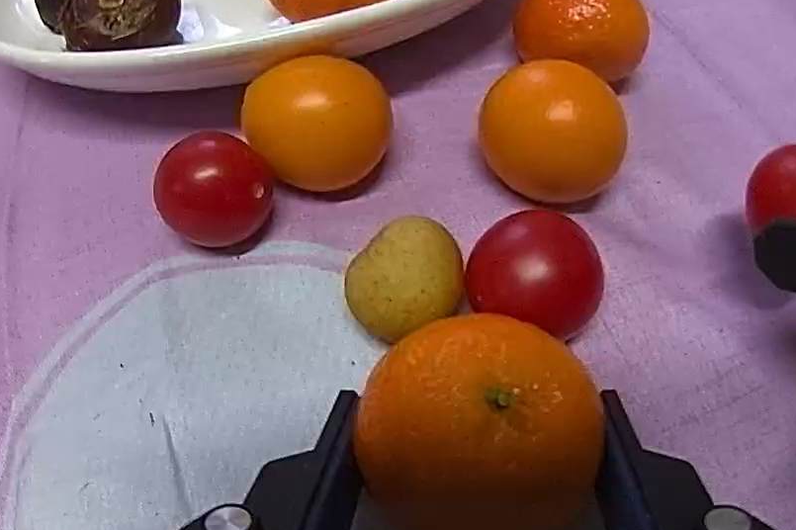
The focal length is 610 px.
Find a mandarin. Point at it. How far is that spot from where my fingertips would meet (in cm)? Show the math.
Where the fingertips would meet: at (474, 417), depth ≈ 13.1 cm
Mandarin: at (479, 433), depth ≈ 9.3 cm
Forward = object depth - fingertip depth = 9.3 - 13.1 = -3.8 cm
Right of the fingertips ≈ 0.1 cm
Down from the fingertips ≈ -0.7 cm
Straight-line distance = √(forward² + right² + down²) = √((-3.8)² + 0.1² + (-0.7)²) = 3.9 cm
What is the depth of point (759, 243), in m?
0.127
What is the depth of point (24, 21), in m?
0.174
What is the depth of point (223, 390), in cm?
12.6
